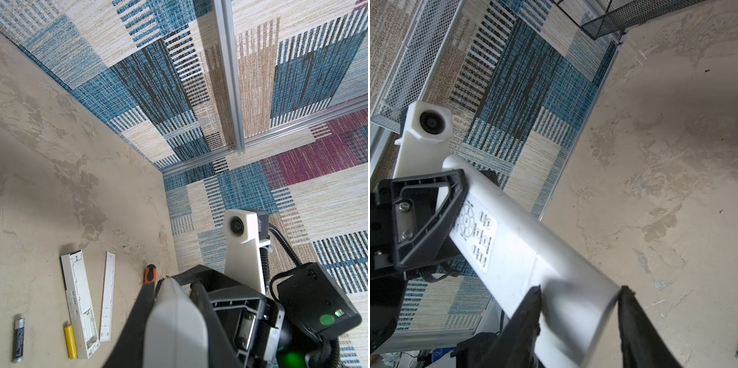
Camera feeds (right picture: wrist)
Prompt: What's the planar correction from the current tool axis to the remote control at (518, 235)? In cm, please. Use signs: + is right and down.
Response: (-3.0, -1.7)

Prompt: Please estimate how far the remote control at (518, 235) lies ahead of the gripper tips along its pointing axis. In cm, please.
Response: 2.2

